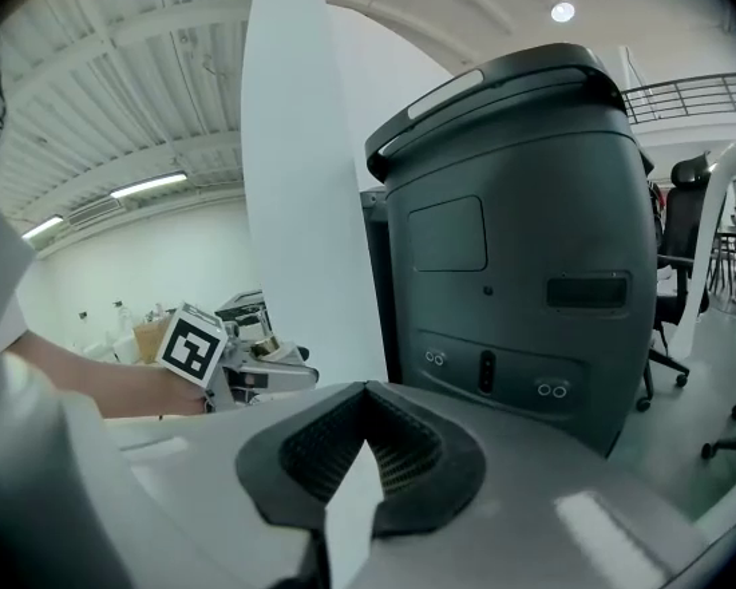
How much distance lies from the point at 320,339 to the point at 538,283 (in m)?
0.390

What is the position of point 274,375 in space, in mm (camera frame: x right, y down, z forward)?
(-116, 102, 232)

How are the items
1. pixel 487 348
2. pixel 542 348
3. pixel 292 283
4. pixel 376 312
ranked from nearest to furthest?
pixel 542 348 < pixel 487 348 < pixel 292 283 < pixel 376 312

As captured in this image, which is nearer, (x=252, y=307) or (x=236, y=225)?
(x=252, y=307)

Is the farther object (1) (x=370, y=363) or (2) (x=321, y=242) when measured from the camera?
(1) (x=370, y=363)

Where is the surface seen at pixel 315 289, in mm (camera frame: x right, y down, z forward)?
(-104, -9, 389)

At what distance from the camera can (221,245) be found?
2.799 meters

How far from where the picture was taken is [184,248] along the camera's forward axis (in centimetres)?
253.6

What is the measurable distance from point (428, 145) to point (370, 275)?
0.276 m

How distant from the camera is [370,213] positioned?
67.1 cm

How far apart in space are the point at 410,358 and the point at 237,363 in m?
0.359

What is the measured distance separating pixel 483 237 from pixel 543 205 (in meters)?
0.096

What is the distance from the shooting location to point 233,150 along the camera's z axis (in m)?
1.904

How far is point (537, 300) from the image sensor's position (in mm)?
228

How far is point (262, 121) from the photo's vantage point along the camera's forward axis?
0.288 m

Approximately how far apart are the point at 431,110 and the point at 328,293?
36.0 centimetres

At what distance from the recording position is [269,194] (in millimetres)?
325

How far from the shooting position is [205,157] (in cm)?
179.4

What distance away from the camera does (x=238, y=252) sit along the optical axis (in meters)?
2.936

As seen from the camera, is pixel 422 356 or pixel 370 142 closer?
pixel 370 142

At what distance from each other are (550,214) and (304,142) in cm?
43.8

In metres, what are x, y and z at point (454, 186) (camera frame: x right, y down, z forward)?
(0.141, -0.173, 0.285)

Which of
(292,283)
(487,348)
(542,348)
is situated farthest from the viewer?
(292,283)
